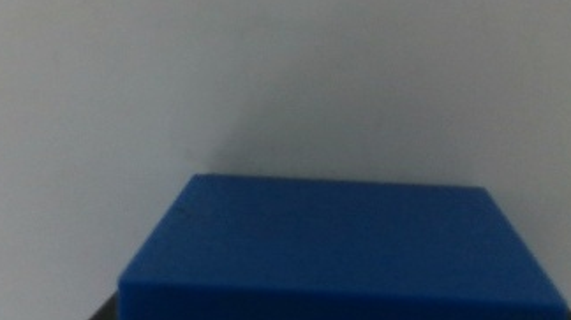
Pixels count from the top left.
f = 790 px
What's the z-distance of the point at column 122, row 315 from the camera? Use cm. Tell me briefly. 9.5 centimeters, roughly.
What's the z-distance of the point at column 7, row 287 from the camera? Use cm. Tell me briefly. 15.6 centimeters, roughly.
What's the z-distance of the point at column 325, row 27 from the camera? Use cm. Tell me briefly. 13.9 centimeters, roughly.
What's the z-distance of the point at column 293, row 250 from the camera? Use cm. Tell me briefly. 10.7 centimeters, roughly.
